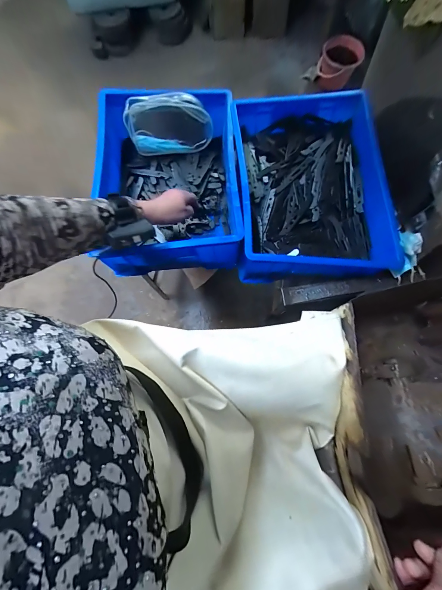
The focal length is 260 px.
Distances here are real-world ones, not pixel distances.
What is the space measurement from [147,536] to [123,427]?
2.56 inches

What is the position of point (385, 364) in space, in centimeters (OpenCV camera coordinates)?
(30.9, 13.0, 48.6)

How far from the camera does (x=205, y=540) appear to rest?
29.3cm

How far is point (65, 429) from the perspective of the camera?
0.160m

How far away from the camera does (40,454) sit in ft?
0.495

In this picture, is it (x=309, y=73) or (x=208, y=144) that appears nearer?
(x=208, y=144)

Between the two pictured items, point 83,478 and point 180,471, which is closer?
point 83,478

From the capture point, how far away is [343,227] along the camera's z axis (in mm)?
585

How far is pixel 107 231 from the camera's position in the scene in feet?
1.320

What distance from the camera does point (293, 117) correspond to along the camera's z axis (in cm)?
62.6

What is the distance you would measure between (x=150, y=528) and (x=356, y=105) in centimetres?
81.6

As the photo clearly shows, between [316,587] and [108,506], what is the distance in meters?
0.324

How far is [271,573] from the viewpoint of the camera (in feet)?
1.018

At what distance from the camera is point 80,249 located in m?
0.390

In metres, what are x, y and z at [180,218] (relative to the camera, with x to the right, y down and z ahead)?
(-0.081, -0.154, 0.524)

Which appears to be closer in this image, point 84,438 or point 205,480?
point 84,438

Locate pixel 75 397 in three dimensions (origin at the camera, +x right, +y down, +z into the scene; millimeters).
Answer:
(-95, 67, 169)

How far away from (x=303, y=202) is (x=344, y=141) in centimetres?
17.5

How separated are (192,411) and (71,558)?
219mm

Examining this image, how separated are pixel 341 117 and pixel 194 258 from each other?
1.653 feet

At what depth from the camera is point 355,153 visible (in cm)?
59.7

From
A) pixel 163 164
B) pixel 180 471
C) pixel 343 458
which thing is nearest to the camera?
pixel 180 471

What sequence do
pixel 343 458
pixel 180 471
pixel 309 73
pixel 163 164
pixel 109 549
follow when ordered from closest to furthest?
pixel 109 549, pixel 180 471, pixel 343 458, pixel 163 164, pixel 309 73
